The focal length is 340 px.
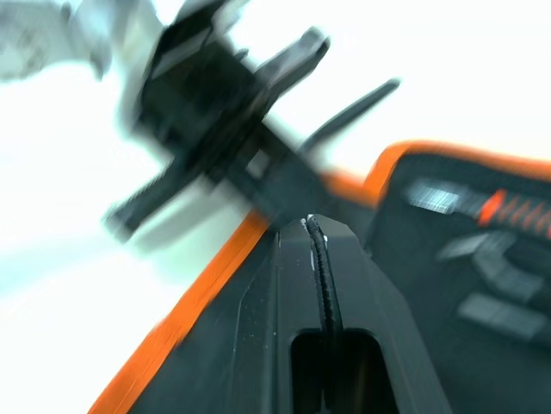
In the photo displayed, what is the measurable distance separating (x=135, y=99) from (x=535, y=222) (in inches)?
6.58

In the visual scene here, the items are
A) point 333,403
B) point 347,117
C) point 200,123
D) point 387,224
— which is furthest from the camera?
point 347,117

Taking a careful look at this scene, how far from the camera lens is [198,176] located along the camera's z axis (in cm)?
14.1

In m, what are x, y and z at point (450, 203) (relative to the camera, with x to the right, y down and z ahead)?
(0.081, -0.001, 0.153)

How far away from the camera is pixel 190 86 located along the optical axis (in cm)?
11.9

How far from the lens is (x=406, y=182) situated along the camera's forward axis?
0.540ft

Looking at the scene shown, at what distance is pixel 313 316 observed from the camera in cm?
5.8

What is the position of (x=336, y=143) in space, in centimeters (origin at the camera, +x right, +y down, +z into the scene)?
(3.7, -3.7, 20.0)

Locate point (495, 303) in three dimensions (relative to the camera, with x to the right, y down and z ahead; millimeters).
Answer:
(84, 37, 124)

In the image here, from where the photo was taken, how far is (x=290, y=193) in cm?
13.6

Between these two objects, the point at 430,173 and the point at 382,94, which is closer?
the point at 430,173

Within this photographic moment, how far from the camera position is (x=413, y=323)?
0.201ft

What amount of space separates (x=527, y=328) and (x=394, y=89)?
6.75 inches

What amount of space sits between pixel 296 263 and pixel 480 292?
9.9 cm

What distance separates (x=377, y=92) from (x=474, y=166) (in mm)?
99

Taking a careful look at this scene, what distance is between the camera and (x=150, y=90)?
118mm

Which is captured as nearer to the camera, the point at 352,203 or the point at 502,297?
the point at 502,297

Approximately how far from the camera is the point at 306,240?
7.5 cm

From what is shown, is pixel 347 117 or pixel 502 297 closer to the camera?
pixel 502 297

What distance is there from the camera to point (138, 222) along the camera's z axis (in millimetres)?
137

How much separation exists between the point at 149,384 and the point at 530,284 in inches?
5.74

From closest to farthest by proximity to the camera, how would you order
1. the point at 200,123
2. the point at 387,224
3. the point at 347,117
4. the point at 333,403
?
the point at 333,403, the point at 200,123, the point at 387,224, the point at 347,117

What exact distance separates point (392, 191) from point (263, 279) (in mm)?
114
